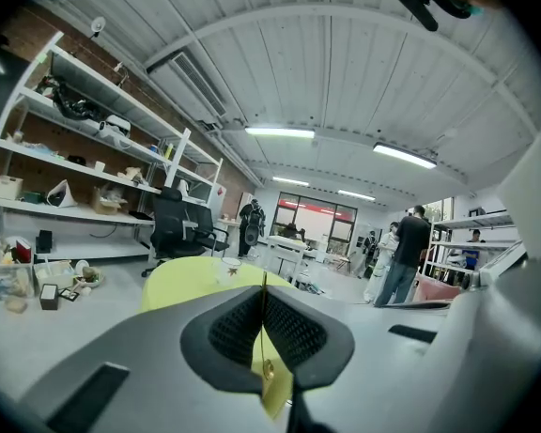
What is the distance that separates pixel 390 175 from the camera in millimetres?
3687

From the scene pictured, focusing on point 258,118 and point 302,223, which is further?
point 302,223

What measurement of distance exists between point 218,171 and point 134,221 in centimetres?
208.2

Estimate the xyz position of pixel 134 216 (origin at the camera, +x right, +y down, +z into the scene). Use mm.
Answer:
(-2015, -1, 1605)

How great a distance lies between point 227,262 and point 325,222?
21.795 ft

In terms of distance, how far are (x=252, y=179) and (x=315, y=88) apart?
16.125ft

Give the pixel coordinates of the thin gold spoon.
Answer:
(263, 354)

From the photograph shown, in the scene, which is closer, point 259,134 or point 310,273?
point 259,134

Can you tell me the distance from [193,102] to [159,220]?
233.8 centimetres

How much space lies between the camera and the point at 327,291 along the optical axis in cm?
312.5

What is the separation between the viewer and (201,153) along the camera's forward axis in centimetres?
258.7

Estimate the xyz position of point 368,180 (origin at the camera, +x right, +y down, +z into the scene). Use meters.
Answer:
(3.529, -1.272, 4.528)

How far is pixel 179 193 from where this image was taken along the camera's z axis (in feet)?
6.759

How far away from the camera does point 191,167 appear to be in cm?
316.4

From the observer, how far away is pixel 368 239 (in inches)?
205.02

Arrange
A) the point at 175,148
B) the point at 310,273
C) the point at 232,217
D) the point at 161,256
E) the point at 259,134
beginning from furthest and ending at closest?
the point at 232,217, the point at 310,273, the point at 259,134, the point at 175,148, the point at 161,256

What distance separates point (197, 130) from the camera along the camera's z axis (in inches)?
118.93

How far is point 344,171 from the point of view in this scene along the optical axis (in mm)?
4486
